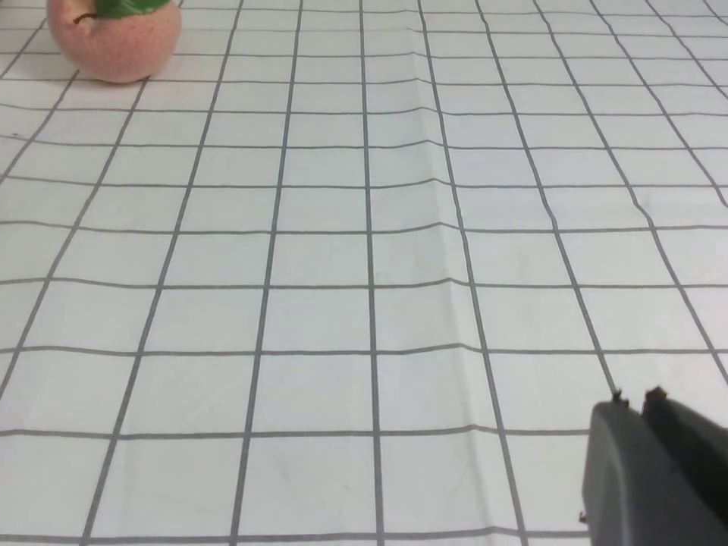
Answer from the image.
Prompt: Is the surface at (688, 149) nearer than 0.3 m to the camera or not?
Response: No

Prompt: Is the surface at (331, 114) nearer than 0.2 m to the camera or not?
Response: No

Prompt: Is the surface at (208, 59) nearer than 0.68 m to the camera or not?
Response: Yes

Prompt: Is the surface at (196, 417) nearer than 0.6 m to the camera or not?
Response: Yes

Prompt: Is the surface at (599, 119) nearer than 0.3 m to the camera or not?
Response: No

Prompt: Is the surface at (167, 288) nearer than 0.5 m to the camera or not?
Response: Yes

